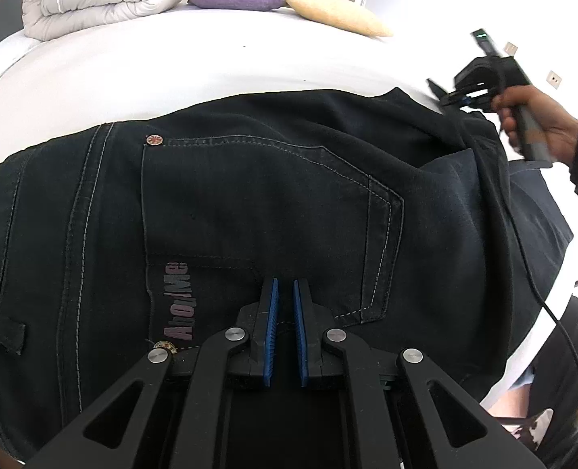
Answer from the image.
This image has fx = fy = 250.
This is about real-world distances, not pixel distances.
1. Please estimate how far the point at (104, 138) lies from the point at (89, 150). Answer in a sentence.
The actual distance between the point at (104, 138) and the point at (89, 150) is close to 0.6 inches.
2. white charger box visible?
no
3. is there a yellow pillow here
yes
